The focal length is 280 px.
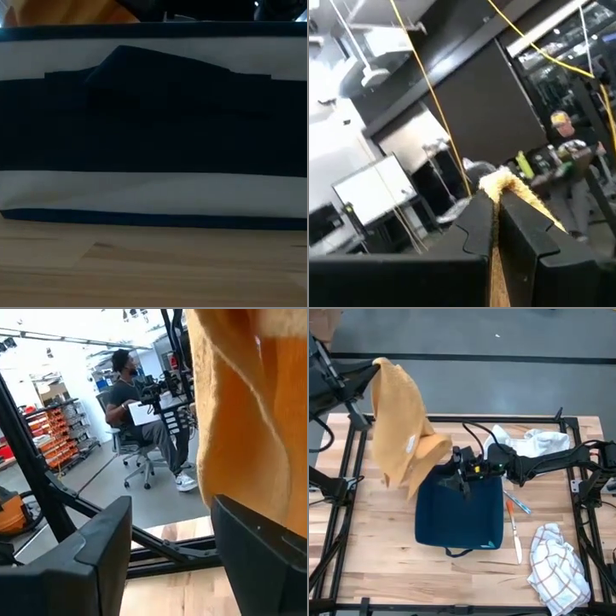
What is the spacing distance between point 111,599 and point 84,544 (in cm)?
1.9

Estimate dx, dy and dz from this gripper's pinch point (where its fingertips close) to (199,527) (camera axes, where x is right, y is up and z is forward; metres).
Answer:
(0.097, -0.132, 0.528)

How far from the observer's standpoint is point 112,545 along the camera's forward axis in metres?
0.07

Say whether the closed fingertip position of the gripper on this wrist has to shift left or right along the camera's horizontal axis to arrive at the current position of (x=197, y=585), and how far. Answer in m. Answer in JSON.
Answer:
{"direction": "right", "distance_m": 0.068}

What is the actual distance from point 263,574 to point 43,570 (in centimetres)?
5.7

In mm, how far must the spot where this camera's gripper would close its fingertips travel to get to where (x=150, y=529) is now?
618

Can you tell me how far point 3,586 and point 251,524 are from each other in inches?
2.55

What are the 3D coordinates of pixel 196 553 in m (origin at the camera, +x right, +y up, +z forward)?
(0.081, -0.171, 0.520)

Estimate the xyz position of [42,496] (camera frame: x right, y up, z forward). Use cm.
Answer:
(-21.8, -6.6, 53.3)

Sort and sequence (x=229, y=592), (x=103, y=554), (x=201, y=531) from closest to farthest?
1. (x=103, y=554)
2. (x=229, y=592)
3. (x=201, y=531)

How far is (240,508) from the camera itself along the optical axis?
91mm

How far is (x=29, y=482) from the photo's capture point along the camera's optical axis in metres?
0.53

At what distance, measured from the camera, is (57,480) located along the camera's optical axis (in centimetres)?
54.7

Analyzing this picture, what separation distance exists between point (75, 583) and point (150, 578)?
533mm

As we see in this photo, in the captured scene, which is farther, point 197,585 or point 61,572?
point 197,585

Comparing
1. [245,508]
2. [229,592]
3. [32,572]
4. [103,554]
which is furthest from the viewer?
[229,592]

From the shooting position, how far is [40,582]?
3.3 centimetres

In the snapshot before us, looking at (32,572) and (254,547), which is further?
(254,547)

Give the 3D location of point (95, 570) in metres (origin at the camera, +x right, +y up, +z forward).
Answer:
(-0.012, -0.022, 0.055)

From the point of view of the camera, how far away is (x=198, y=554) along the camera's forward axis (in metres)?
0.51

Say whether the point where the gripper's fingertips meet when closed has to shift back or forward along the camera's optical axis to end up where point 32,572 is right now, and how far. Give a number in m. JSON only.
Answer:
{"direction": "back", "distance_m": 0.076}

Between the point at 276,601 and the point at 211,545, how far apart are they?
0.51 meters

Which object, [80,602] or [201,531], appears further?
[201,531]

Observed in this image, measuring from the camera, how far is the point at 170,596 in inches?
18.77

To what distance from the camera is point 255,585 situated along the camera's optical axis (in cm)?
7.4

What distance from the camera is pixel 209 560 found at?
0.51 meters
